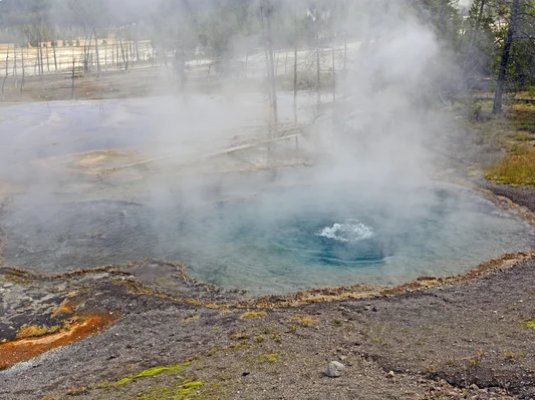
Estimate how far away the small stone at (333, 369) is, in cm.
518.0
